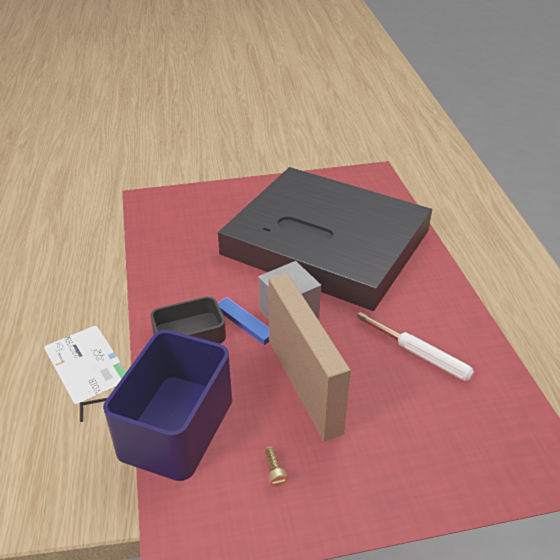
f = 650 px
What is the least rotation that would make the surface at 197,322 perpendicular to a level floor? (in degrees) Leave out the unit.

90

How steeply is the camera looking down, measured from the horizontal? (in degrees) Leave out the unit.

40

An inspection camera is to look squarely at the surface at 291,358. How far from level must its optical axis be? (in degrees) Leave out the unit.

0

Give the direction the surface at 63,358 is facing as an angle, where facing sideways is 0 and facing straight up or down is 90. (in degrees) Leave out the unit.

90

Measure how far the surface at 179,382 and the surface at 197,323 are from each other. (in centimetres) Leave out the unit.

8

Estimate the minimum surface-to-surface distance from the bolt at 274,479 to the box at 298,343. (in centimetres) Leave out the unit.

4

